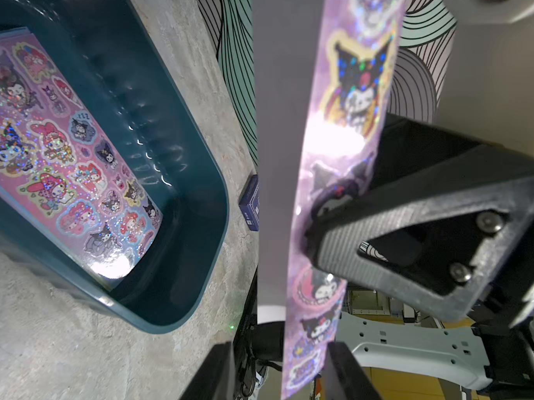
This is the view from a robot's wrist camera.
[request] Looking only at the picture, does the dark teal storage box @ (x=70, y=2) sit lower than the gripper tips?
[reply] no
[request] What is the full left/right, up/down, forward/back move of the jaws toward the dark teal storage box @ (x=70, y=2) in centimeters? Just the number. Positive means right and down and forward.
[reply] -15.1, -12.5, 16.8
